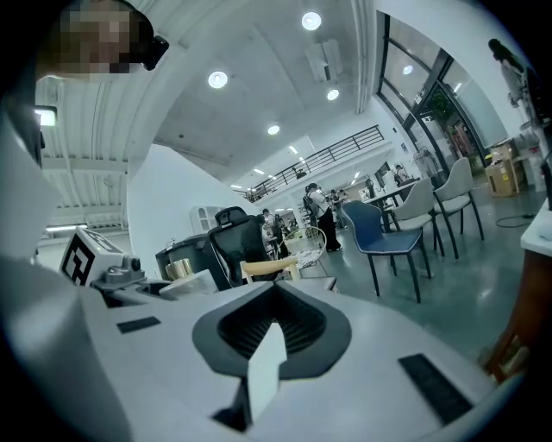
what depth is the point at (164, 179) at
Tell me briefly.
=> Looks like 221 centimetres.
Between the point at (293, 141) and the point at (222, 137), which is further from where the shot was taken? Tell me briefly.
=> The point at (293, 141) sits farther back.
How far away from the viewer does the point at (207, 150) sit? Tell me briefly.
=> About 550 centimetres.
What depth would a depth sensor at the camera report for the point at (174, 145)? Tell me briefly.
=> Somewhere near 434 centimetres.
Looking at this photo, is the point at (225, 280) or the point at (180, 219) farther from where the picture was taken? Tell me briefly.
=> That's the point at (180, 219).
